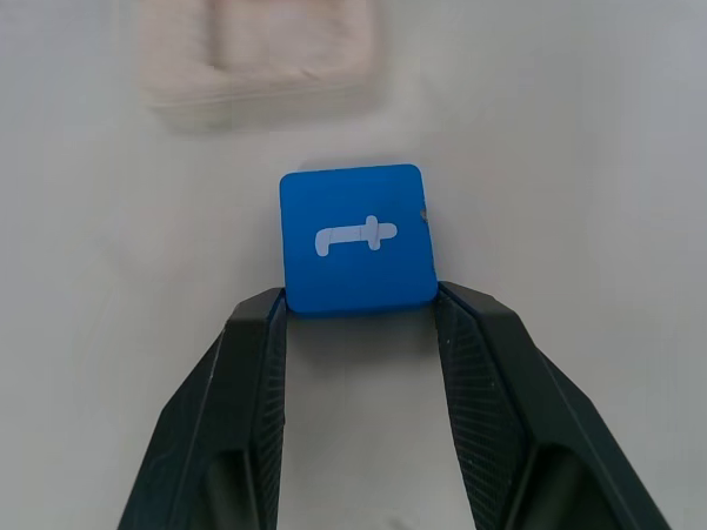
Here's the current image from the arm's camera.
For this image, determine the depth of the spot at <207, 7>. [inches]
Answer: 4.5 inches.
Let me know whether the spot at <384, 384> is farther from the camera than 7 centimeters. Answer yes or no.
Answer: Yes.
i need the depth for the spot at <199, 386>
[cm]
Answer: 6.7 centimeters.
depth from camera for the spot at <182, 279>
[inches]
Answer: 4.4 inches.
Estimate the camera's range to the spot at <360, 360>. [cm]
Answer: 10.9 centimeters.
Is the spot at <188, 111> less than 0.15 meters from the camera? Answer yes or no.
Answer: Yes.
